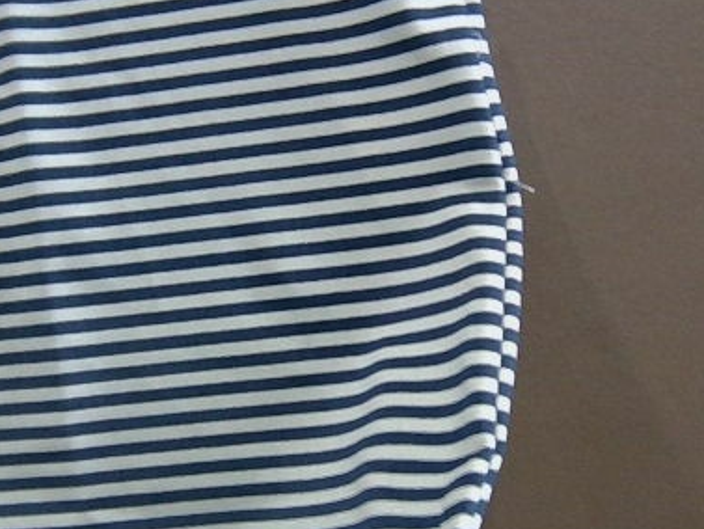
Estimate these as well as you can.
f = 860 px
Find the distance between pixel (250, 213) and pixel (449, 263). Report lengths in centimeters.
5.0 cm

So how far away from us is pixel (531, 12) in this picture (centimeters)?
20.9 cm

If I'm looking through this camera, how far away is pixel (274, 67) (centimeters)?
21.7 cm

